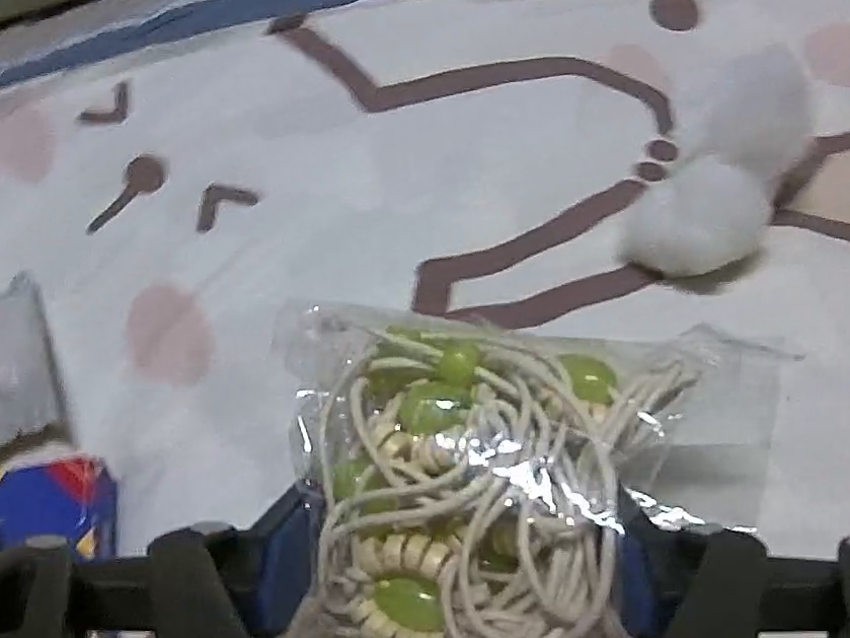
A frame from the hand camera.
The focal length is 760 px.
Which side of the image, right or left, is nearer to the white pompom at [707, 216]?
Right.
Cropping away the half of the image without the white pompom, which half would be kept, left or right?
Right.
